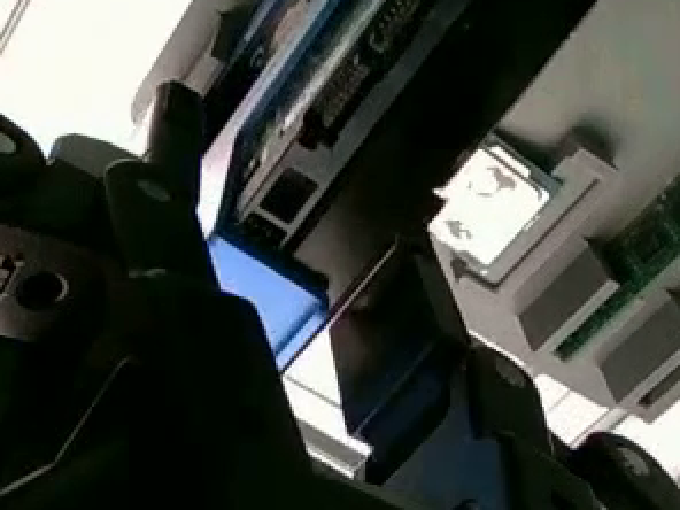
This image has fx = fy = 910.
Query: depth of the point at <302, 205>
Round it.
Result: 0.14 meters.
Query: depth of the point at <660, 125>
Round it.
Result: 0.29 meters.
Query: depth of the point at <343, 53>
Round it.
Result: 0.13 meters.
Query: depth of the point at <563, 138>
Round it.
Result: 0.29 meters.
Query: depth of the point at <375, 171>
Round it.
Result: 0.13 meters.
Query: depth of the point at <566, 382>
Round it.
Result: 0.34 meters.
